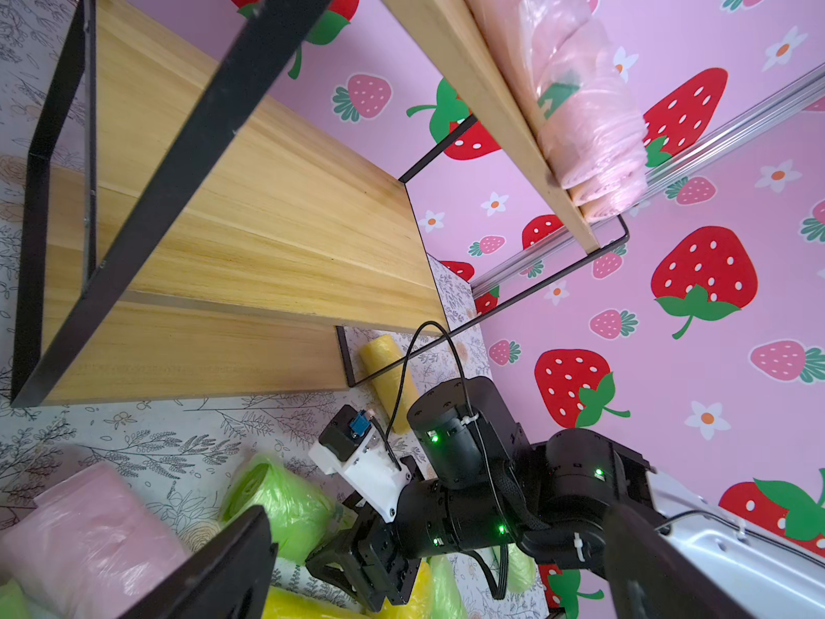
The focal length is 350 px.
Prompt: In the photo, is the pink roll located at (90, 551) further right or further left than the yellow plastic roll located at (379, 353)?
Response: Left

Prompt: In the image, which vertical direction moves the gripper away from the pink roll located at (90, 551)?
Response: Up

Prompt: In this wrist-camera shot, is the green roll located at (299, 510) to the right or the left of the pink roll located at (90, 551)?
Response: Right

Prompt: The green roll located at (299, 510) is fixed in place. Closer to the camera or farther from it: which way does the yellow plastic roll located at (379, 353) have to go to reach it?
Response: Closer

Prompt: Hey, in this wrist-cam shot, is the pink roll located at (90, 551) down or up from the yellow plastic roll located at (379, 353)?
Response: Down

